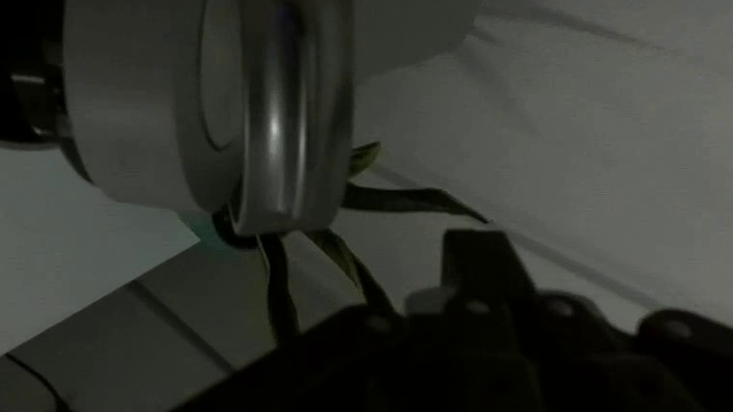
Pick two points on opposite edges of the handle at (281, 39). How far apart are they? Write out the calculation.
Actual size: about 3.1 cm
Opposite edges: (241, 41), (354, 37)
Size in pixels = sqrt((354 - 241)^2 + (41 - 37)^2) = 113 px
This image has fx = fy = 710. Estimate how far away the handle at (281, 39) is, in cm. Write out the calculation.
Depth = focal length * actual size / size in pixels = 710 * 3.1 / 113 = 19.5 cm
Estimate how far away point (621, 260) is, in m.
0.774
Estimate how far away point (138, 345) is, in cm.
107.2
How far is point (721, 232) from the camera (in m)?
0.672
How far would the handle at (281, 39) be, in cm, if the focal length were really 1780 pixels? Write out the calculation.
Depth = focal length * actual size / size in pixels = 1780 * 3.1 / 113 = 48.8 cm
